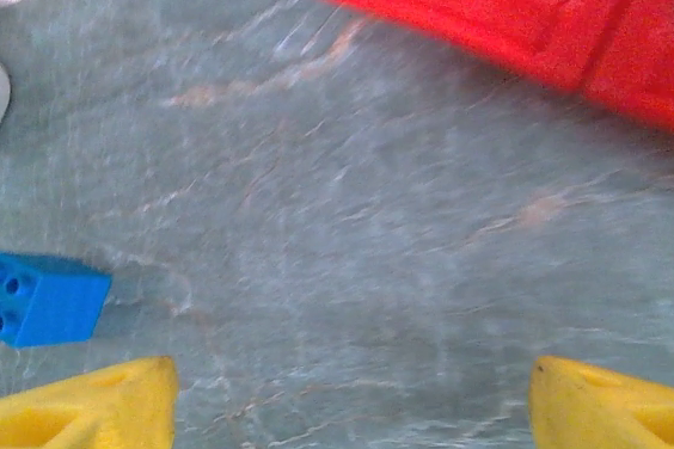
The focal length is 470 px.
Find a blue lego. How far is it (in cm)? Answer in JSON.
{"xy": [31, 300], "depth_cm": 18.8}
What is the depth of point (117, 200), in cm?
23.3
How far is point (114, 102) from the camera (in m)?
0.245
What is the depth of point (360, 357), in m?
0.185
